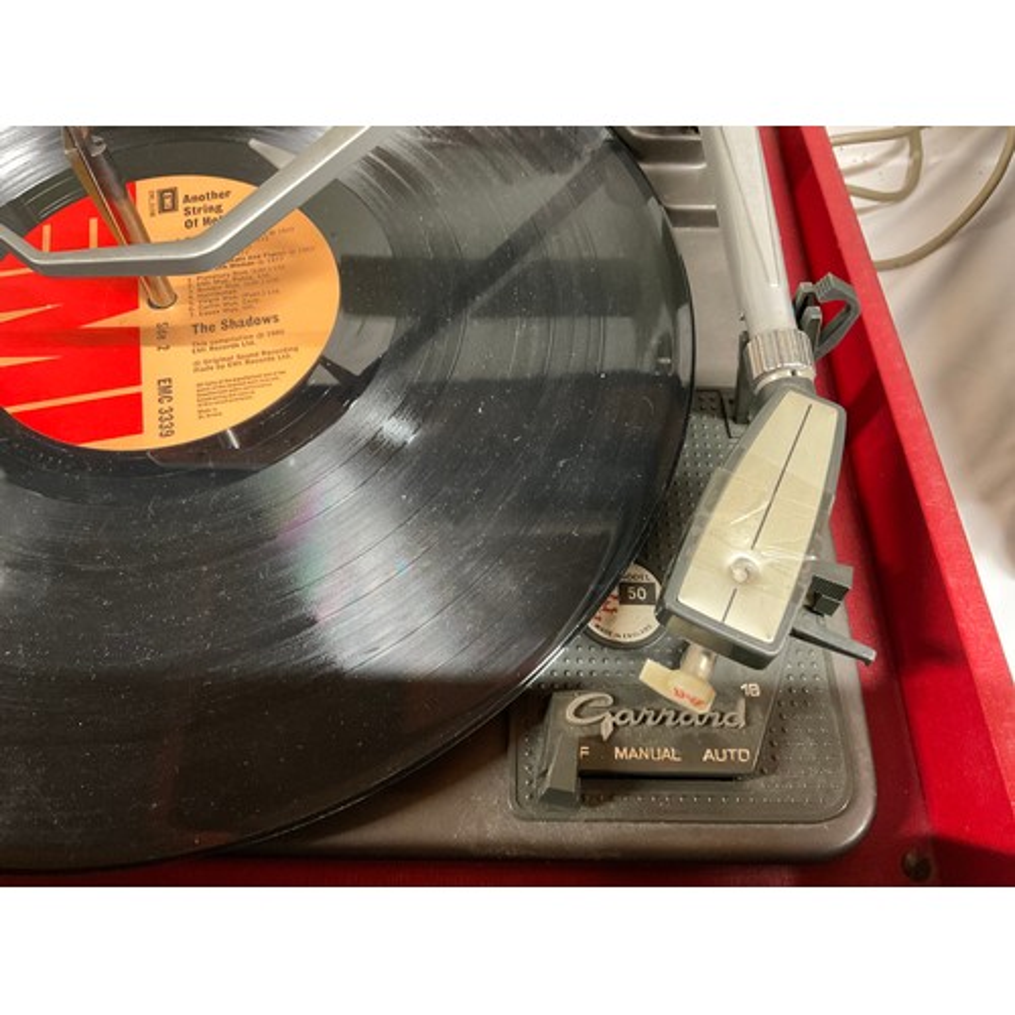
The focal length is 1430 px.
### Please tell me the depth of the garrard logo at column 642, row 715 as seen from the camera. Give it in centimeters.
38.1 cm

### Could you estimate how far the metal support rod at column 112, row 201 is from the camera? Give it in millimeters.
418 mm

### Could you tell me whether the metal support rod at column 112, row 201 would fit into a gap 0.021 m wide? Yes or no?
yes

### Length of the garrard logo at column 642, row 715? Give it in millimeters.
48 mm

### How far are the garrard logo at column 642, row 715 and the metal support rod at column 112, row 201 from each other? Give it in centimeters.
21.3 cm

